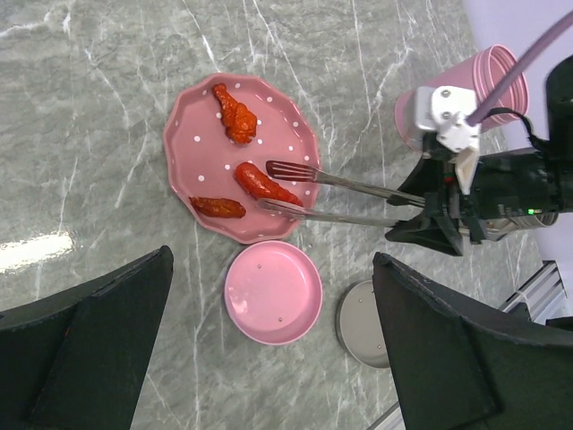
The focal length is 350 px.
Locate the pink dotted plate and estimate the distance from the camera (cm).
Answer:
(192, 161), 37.5 cm

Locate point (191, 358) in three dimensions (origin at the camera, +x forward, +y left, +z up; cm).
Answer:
(35.5, 9.6, -14.4)

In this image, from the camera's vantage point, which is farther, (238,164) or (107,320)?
(238,164)

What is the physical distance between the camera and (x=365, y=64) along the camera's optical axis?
55.7cm

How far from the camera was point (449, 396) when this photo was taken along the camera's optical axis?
7.9cm

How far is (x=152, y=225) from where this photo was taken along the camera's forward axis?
35.4cm

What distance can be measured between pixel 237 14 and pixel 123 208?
0.286m

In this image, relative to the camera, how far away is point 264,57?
1.493 ft

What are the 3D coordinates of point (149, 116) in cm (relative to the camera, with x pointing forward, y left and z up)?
(36.7, 14.3, 10.6)

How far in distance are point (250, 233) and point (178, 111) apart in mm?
150

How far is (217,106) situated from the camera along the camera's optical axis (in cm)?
39.9

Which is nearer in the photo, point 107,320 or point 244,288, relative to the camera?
point 107,320

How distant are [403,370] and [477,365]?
0.153ft

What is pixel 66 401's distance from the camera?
0.080 m

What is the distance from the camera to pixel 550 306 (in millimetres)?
762

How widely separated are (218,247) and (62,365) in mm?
311

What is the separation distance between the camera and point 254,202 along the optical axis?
0.407m

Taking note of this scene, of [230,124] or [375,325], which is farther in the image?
[375,325]
